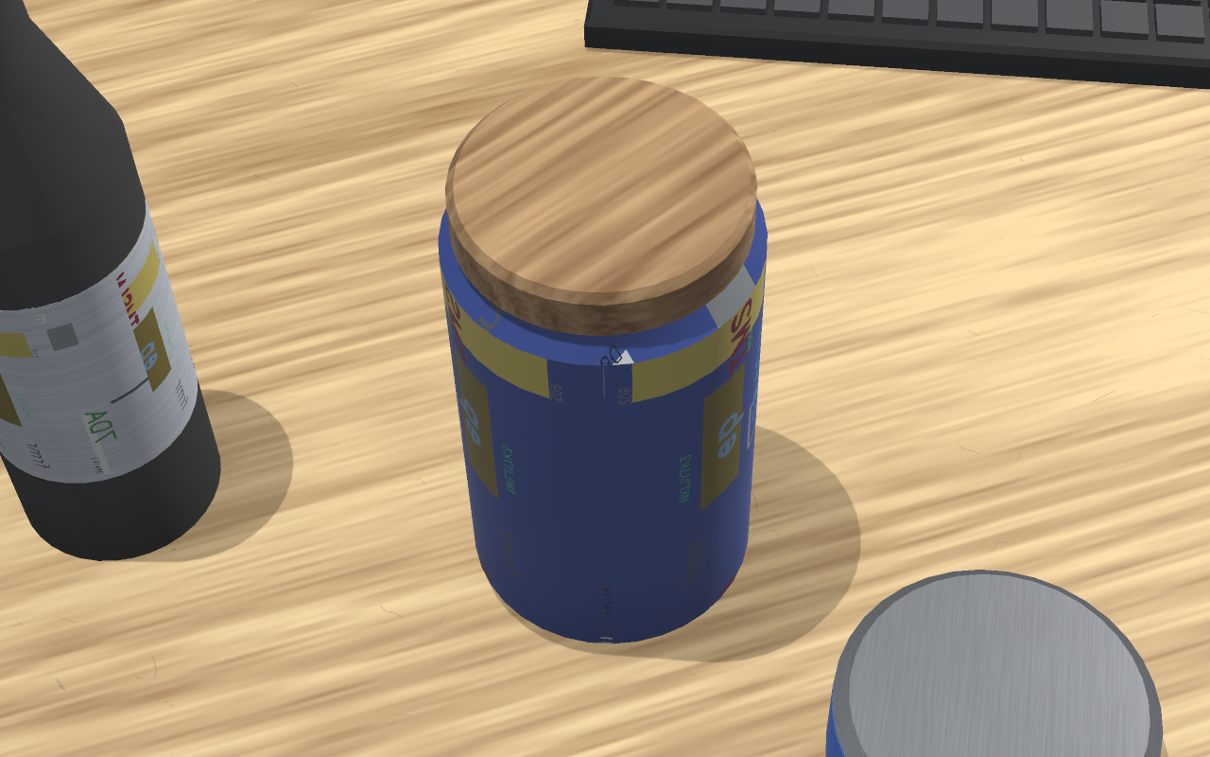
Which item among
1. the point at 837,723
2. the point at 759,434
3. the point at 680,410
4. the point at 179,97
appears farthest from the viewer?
the point at 179,97

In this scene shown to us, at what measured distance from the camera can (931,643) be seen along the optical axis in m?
0.53

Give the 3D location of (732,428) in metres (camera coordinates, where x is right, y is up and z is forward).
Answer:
(0.032, -0.013, 0.514)

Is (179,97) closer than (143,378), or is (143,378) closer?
(143,378)

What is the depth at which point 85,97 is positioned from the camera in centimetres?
49.1

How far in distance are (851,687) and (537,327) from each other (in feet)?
0.44

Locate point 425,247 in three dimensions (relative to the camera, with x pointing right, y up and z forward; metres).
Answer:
(-0.059, 0.043, 0.668)

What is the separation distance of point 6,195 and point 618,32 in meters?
0.29

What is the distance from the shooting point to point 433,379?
634mm

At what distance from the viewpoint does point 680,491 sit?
0.52 m

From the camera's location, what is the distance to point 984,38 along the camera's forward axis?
704 mm

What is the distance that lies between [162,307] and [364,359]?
0.11m

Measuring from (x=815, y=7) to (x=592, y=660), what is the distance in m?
0.27

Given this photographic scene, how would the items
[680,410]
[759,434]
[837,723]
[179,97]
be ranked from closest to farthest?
1. [680,410]
2. [837,723]
3. [759,434]
4. [179,97]

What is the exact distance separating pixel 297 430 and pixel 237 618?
6.8 centimetres

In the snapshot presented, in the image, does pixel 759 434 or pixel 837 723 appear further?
pixel 759 434

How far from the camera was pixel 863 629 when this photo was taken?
0.54 metres

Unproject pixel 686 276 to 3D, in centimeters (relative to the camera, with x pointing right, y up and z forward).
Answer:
(1.9, 2.3, 45.8)

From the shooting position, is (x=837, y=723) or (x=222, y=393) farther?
(x=222, y=393)

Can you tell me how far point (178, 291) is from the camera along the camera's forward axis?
2.159ft

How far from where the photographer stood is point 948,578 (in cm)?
54.4

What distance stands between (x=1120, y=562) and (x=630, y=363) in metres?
0.20

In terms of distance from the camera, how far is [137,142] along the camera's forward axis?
2.298ft
